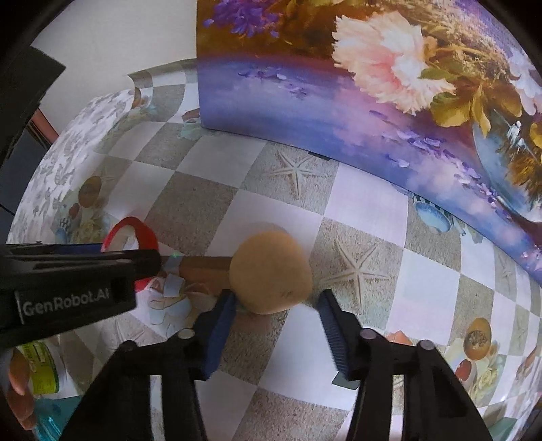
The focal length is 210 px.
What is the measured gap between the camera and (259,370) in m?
0.111

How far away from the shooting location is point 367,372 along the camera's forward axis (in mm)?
56

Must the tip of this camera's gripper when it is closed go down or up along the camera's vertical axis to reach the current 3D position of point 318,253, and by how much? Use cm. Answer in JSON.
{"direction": "up", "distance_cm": 2.7}

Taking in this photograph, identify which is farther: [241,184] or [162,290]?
[241,184]

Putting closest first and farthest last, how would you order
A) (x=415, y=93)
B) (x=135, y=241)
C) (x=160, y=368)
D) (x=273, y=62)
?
(x=160, y=368) → (x=415, y=93) → (x=273, y=62) → (x=135, y=241)

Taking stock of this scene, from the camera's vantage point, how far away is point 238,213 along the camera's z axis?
0.484 ft

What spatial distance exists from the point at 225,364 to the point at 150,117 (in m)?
0.286

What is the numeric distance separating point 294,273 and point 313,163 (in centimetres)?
9.5

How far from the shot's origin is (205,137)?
0.178 m

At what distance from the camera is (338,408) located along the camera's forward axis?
99 millimetres

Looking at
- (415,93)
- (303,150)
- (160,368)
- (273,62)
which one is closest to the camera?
(160,368)

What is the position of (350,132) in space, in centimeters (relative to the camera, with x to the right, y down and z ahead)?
(5.7, -8.1, 13.5)

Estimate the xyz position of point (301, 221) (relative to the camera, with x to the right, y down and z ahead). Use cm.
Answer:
(1.9, -1.2, 14.4)

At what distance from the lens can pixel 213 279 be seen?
13.2 cm

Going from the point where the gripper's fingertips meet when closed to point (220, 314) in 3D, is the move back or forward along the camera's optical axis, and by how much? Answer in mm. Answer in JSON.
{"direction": "back", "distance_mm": 39}

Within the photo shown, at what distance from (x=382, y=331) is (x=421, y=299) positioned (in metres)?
0.040

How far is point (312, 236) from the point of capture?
0.140 meters

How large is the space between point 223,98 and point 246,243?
13.0 centimetres

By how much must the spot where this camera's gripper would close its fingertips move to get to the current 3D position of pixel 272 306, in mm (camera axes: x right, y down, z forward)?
(-3, 2, -14)

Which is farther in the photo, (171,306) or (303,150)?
(303,150)

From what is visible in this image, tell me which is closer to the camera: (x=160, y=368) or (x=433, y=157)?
(x=160, y=368)

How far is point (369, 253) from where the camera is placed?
0.440 ft

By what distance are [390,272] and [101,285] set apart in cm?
16.1

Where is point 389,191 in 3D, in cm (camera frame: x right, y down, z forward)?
(9.5, -4.0, 15.1)

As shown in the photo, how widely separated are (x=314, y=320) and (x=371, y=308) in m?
0.040

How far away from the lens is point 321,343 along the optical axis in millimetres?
116

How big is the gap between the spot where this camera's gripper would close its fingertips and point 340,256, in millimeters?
50
